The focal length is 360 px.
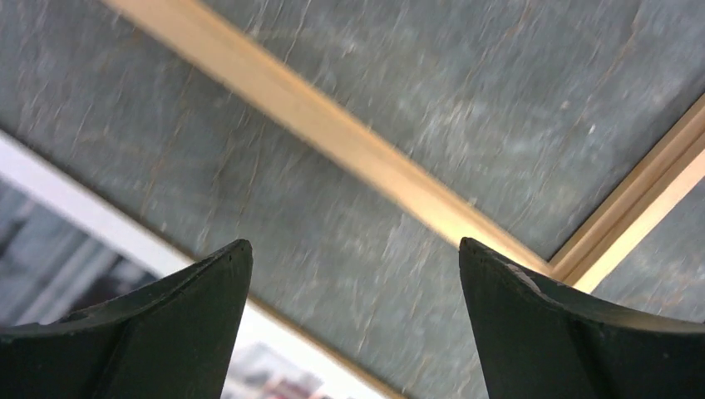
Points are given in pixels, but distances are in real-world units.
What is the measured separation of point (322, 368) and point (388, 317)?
0.176ft

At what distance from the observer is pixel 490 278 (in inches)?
4.44

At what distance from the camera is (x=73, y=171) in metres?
0.17

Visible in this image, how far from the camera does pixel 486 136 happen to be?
0.641 feet

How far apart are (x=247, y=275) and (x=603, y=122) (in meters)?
0.21

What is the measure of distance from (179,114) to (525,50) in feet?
0.57

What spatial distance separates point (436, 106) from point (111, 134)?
15.8 cm

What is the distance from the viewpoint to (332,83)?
174 millimetres

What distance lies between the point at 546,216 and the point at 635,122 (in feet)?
0.24

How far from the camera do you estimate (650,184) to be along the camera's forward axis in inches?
8.18

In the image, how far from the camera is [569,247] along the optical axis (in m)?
0.22

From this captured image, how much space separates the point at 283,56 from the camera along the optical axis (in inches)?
6.55

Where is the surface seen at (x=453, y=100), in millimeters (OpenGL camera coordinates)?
(49, 52, -186)

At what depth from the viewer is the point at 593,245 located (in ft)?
0.71

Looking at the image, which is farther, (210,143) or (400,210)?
(400,210)

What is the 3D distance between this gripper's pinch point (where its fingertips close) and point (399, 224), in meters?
0.06

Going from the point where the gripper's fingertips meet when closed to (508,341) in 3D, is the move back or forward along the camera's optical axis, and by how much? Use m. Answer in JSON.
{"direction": "back", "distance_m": 0.050}

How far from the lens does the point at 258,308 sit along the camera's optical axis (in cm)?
20.7

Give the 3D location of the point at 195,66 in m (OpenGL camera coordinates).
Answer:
(-0.074, 0.061, -0.162)

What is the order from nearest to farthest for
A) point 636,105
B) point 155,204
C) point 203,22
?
point 203,22
point 155,204
point 636,105

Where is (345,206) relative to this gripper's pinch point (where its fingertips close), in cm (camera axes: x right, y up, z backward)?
(-0.5, 1.5, -4.8)

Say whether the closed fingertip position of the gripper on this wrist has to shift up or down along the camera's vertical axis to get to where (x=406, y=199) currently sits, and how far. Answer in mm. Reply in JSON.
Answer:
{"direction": "up", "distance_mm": 19}

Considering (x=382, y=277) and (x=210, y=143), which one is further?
(x=382, y=277)

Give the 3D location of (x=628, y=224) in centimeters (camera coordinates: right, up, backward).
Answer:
(15.8, -1.3, -20.7)

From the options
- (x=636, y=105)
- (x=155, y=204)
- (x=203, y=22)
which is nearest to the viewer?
(x=203, y=22)

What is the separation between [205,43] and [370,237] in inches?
4.98
